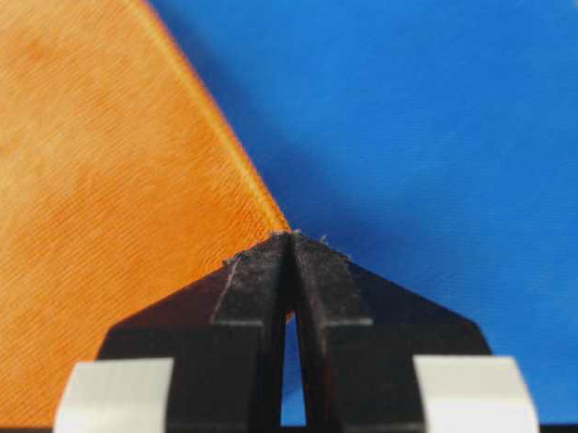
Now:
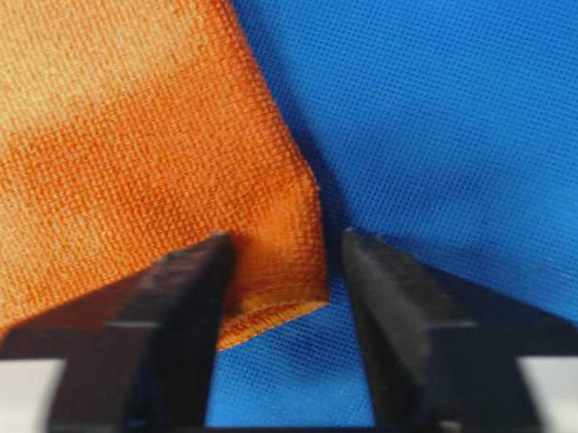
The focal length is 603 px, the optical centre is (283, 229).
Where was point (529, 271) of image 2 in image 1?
out of view
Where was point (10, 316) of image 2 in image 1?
out of view
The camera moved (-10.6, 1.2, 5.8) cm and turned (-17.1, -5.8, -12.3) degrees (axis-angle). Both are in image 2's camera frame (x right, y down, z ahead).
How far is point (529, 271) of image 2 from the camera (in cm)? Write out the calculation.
Same point in image 1: out of view, so can't triangulate
Estimated depth ≈ 16.1 cm
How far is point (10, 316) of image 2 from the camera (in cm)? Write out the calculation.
Same point in image 1: out of view, so can't triangulate
Estimated depth ≈ 17.4 cm
